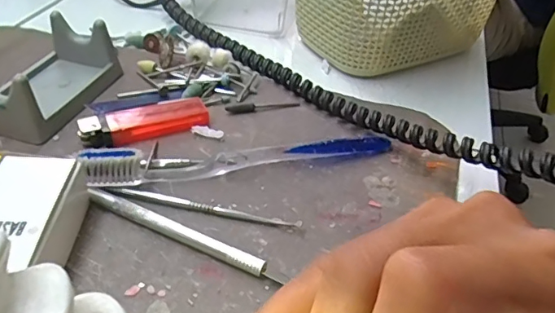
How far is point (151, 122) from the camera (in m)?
0.312
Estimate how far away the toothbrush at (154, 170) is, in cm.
29.1
